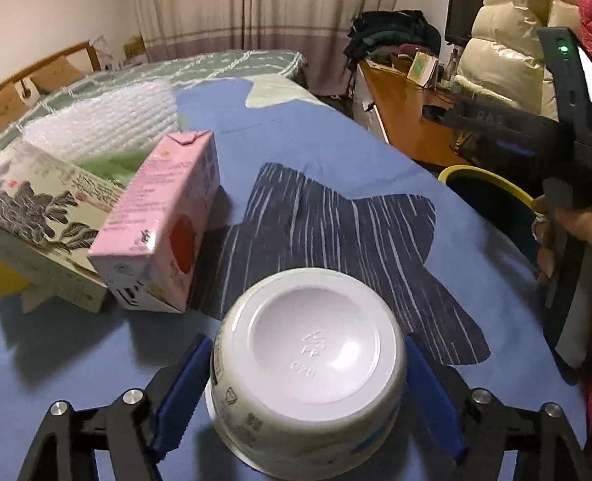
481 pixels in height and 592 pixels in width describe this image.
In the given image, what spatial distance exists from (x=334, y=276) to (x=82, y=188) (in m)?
0.165

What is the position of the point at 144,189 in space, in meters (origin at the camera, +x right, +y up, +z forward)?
(-0.079, 0.028, 0.132)

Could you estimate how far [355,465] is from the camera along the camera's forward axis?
0.275 feet

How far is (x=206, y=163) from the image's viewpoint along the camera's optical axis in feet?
0.571

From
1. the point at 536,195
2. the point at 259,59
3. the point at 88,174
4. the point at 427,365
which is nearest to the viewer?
the point at 427,365

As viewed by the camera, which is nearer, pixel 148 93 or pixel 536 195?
pixel 148 93

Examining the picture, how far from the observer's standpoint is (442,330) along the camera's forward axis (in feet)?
0.447

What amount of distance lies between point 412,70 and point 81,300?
184.1 centimetres

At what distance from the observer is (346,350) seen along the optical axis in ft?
0.267

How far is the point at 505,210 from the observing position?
38.2cm

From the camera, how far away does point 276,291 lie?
0.092m

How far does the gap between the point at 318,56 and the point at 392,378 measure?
9.705 ft

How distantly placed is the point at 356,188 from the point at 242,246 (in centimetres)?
10.5

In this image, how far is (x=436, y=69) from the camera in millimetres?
1231

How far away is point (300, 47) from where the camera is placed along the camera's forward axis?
2.320 meters

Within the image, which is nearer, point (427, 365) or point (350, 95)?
point (427, 365)

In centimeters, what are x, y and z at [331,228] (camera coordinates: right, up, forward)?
(2.3, 0.8, 18.5)

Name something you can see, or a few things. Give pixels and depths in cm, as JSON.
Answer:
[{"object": "blue-covered table", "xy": [75, 377], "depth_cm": 10.5}, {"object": "upturned white plastic bowl", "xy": [310, 369], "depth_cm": 7.7}, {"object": "pink milk carton", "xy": [158, 221], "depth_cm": 11.6}]
